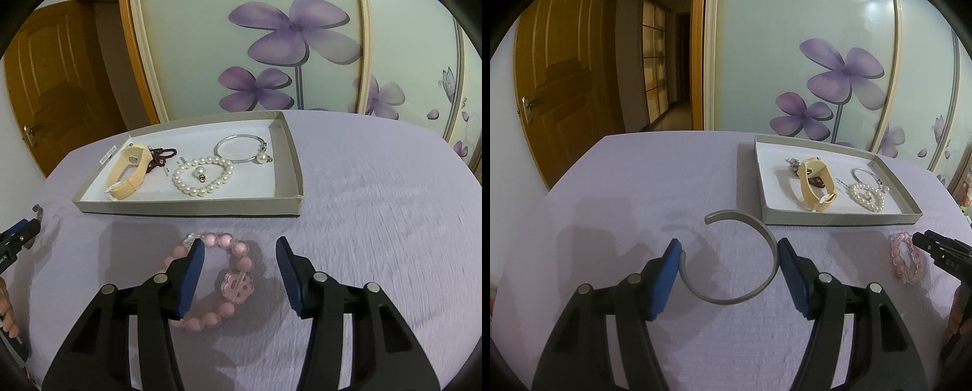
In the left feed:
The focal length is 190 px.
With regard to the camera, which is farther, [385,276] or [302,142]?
[302,142]

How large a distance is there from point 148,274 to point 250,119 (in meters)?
0.261

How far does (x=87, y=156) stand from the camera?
349 mm

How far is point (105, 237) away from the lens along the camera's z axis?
0.551 feet

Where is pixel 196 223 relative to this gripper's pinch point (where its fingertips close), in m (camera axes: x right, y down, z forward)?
(-0.043, -0.010, 0.041)

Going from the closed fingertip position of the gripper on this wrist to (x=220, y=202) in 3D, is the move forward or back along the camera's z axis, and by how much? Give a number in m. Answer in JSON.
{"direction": "forward", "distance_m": 0.024}

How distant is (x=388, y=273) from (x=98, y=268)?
274mm

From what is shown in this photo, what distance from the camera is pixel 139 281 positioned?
0.131 meters

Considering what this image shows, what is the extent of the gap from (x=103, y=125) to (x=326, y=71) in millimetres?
1725

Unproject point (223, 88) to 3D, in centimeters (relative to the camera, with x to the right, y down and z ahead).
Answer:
(-6.4, -39.7, 60.4)

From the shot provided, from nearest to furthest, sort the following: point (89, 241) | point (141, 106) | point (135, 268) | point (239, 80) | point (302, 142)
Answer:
point (135, 268) < point (89, 241) < point (302, 142) < point (239, 80) < point (141, 106)

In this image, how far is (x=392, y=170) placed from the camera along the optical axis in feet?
0.623

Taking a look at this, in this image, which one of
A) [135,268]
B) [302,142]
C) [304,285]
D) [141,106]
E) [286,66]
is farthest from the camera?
[141,106]

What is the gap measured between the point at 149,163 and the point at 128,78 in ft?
7.338

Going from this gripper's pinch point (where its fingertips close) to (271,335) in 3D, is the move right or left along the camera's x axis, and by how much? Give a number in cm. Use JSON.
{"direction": "right", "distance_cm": 1.9}

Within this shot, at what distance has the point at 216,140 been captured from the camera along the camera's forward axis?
0.274 metres

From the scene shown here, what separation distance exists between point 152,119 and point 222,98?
306 mm

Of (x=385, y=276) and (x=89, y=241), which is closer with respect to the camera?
(x=385, y=276)

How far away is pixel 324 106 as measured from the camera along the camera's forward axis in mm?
619

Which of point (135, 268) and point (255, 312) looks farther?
point (135, 268)

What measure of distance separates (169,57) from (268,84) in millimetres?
384

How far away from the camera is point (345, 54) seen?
0.443 m

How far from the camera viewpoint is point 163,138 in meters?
0.304

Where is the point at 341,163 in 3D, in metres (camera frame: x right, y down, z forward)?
(0.128, -0.041, 0.209)

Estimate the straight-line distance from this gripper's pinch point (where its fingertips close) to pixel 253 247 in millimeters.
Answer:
21

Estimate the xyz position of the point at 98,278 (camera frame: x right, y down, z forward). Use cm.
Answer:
(-14.4, 8.4, 13.2)

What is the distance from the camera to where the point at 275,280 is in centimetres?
12.5
